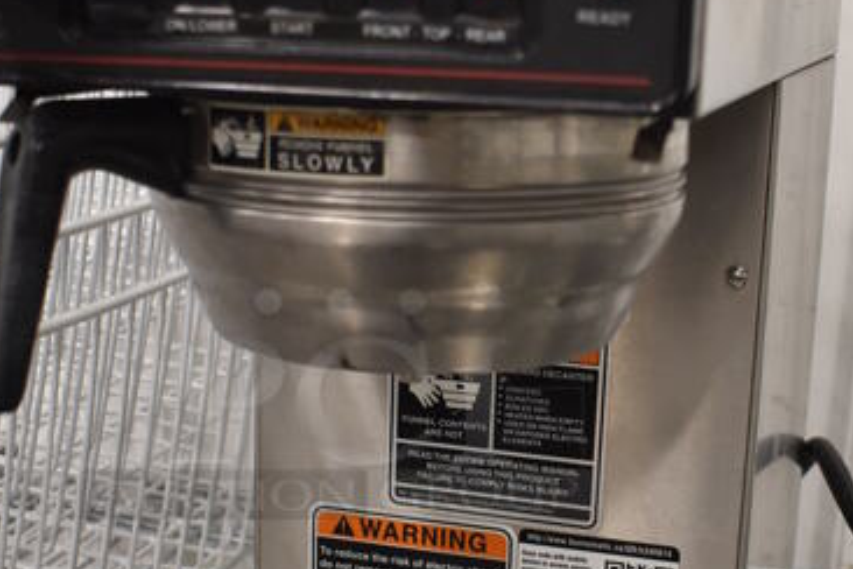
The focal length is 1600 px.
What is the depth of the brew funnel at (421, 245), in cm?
54.0
